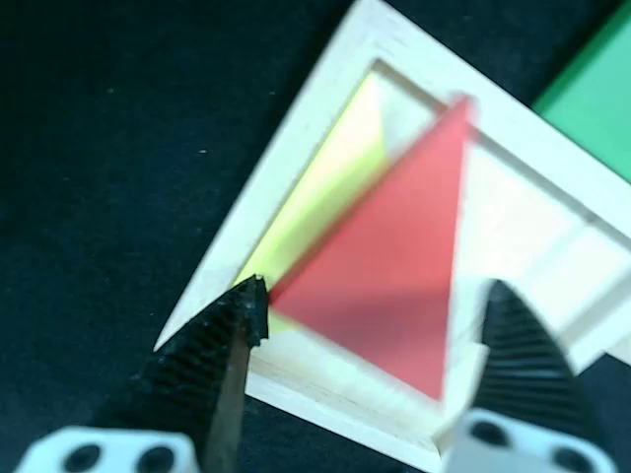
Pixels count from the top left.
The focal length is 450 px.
The square wooden tray near column 296, row 148 is how far from the camera? Measure in millimeters. No need to be exact. 115 millimeters.
I need to know which of the surface at column 322, row 60 and the surface at column 332, row 458 is farther from the camera. The surface at column 332, row 458.
If I'm looking through this camera, how far away is the surface at column 413, row 49? Measure in millimeters. No need to be exact. 102 millimeters.
Find the distance between the surface at column 160, row 167 and the camera. Measure in millimeters. No need to be exact. 124 millimeters.
